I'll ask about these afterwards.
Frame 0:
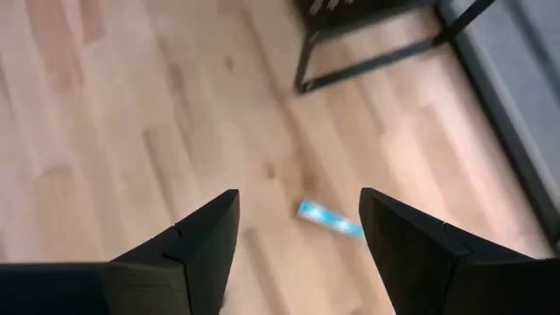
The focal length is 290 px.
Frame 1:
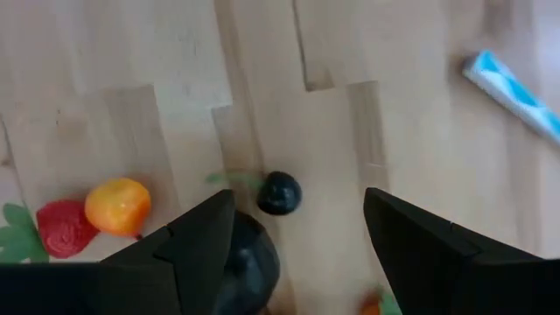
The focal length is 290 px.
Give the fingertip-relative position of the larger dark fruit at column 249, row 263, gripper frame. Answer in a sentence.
The move is 0.025 meters left, 0.046 meters down and 0.021 meters forward.
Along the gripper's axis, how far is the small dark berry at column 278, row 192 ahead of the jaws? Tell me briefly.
About 0.042 meters.
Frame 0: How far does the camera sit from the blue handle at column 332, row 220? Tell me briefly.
About 0.323 meters from the camera.
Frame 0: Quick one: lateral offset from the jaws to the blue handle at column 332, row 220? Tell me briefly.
It comes to 0.050 meters right.
